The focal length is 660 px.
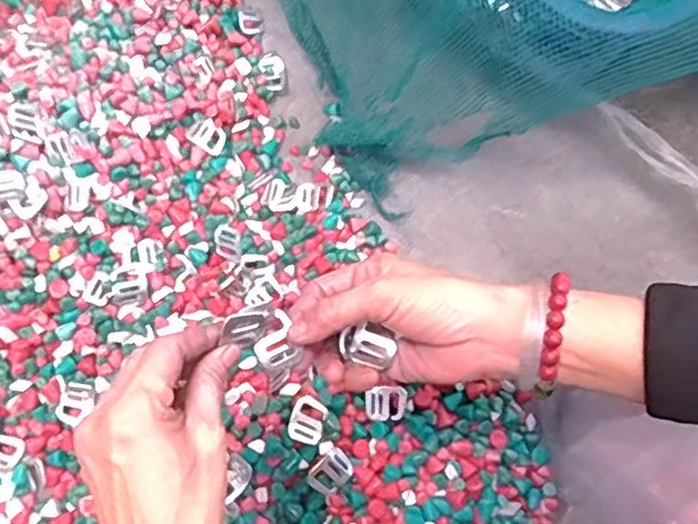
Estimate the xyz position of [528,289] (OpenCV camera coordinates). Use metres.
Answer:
(0.093, 0.014, 0.343)

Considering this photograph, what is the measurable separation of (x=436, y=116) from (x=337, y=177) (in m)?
0.105

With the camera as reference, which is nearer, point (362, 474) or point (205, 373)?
point (205, 373)

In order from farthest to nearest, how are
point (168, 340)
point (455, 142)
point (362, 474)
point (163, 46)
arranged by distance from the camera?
point (163, 46), point (455, 142), point (362, 474), point (168, 340)

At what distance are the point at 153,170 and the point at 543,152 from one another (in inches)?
13.59

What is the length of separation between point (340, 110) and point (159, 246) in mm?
204

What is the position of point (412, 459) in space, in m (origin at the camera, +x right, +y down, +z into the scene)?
(0.049, 0.150, 0.504)

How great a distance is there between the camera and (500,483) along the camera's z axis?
510 mm

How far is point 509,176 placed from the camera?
596 mm

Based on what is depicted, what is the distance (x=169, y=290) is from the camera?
0.539 metres

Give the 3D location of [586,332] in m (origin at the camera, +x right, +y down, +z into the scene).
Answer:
(0.121, 0.036, 0.337)

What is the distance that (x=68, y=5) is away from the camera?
2.063 feet

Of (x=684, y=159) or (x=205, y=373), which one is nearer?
(x=205, y=373)

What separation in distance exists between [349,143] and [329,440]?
0.262 m

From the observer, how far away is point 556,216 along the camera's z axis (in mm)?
591

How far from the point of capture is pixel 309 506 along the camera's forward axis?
0.486 meters

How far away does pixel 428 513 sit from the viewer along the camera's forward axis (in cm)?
49.5

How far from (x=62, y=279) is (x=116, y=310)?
0.047 meters

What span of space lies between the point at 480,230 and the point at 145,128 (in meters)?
0.300

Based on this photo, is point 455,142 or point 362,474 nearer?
point 362,474

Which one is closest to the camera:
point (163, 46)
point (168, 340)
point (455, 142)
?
point (168, 340)

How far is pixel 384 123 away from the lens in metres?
0.569

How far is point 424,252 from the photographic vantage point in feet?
1.917
